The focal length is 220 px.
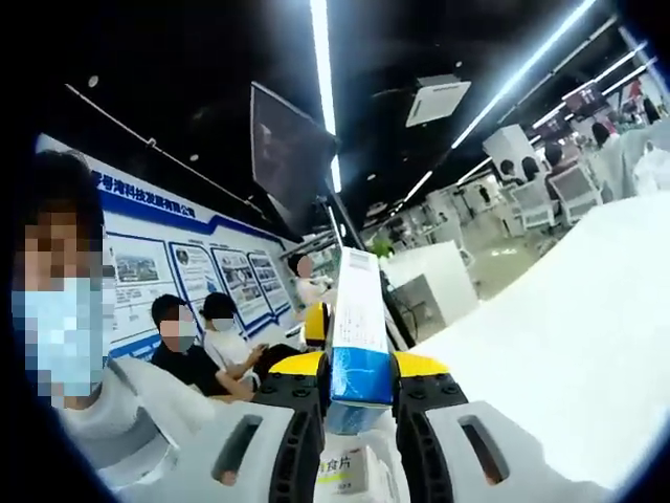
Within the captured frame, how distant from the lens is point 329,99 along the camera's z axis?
1.855 metres

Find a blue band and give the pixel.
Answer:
(360,376)

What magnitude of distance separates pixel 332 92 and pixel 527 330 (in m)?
2.399

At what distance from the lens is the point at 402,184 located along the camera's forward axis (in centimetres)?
493.4

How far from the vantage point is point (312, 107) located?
6.951 ft

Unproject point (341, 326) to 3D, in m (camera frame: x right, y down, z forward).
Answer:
(-0.008, 0.039, 0.118)

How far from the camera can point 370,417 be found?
8.6 centimetres

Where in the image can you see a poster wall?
(168, 267)

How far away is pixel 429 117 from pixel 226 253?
360.5 cm

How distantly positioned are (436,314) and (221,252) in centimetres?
263.2

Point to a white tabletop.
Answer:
[564,346]

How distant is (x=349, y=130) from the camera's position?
2.847 m

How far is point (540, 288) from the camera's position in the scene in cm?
35.2

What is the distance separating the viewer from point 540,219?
1853 millimetres

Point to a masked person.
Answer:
(63, 335)

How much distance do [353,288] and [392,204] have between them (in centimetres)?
530.4

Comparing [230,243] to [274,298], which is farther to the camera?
[274,298]

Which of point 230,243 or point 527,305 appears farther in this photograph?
point 230,243

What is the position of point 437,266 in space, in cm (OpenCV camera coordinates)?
(68.8, 9.4, 183.3)

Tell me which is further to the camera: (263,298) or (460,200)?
(460,200)

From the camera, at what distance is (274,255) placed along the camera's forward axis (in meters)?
4.378
